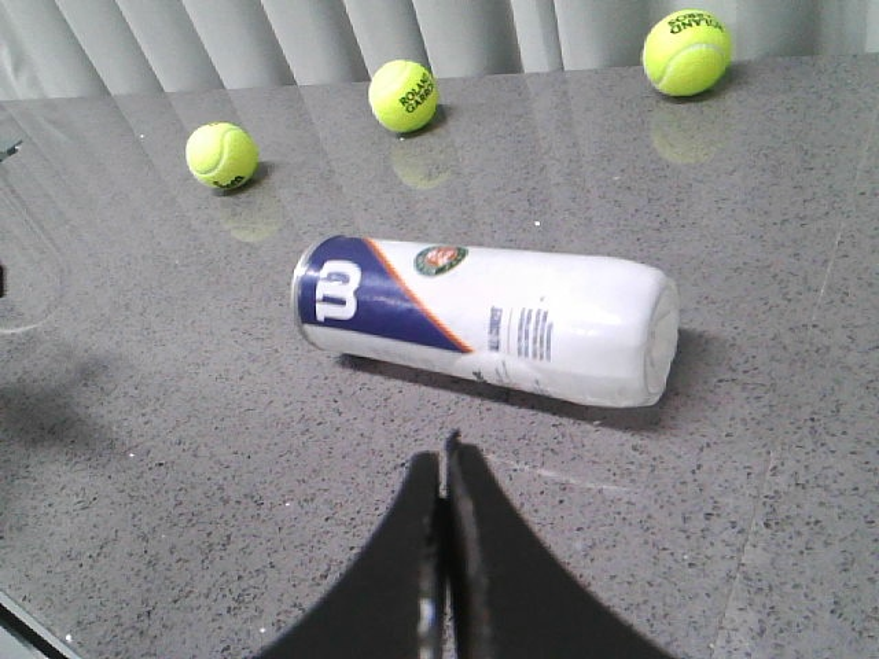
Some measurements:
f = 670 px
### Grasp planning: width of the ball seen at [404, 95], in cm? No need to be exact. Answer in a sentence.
To grasp the ball seen at [404, 95], the gripper must open about 7 cm.

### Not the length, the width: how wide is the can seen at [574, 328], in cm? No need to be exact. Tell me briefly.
The can seen at [574, 328] measures 7 cm across.

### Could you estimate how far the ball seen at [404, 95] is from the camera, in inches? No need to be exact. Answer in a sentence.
The ball seen at [404, 95] has a depth from the camera of 25 in.

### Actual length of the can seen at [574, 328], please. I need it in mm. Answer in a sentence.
In the real world, the longest dimension of the can seen at [574, 328] is about 210 mm.

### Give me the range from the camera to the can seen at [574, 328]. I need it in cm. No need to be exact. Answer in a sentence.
From the viewpoint of this photo, the can seen at [574, 328] is 30 cm away.

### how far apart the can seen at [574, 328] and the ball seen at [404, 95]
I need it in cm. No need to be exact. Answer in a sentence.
Going straight from the can seen at [574, 328] to the ball seen at [404, 95] covers 41 cm.

